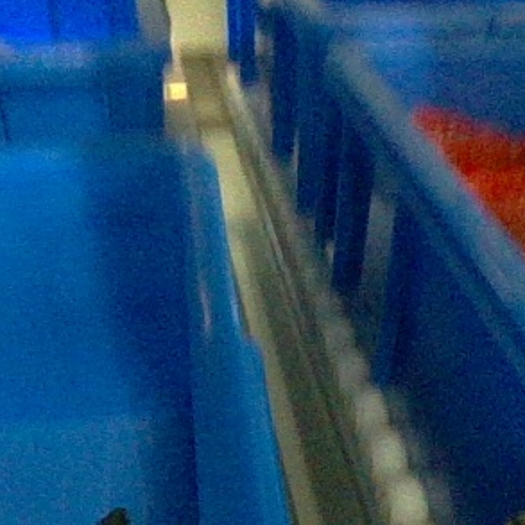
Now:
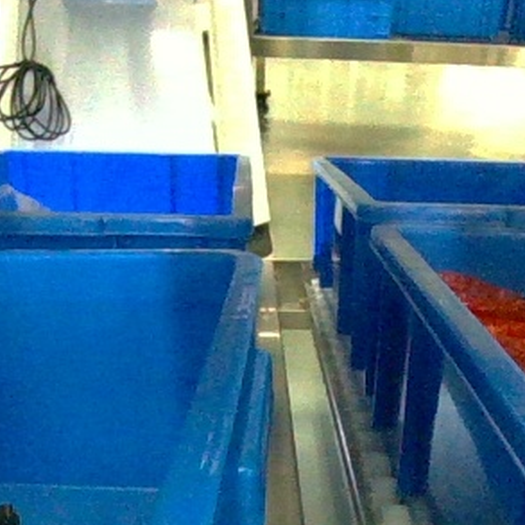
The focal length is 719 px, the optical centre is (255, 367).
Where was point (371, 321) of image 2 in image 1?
[323, 163]
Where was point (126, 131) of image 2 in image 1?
out of view
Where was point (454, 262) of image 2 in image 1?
[426, 92]
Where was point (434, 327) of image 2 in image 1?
[444, 236]
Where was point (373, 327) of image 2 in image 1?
[325, 168]
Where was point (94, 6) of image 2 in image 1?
out of view
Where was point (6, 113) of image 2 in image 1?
out of view
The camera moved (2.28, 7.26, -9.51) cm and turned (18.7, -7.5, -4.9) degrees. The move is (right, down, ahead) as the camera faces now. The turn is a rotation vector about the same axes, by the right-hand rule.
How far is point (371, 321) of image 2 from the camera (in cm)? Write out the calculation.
Same point in image 1: (323, 163)
Lens distortion: small
Corrected for the turn = (323, 163) rotated by (-18.7, 7.5, 4.9) degrees = (423, 412)
Shift in y = 412 - 321 = 91 px
Pixels from centre = 412 - 367 = 45 px
Depth = (focal length · move down - pixels from centre · move ahead) / shift = (719 · 7.26 - 45 · (-9.51)) / 91 = (5219.94 - (-427.95)) / 91 = 5647.89 / 91 = 62.1 cm
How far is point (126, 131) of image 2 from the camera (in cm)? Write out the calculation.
Same point in image 1: out of view, so can't triangulate
Depth ≈ 125.0 cm
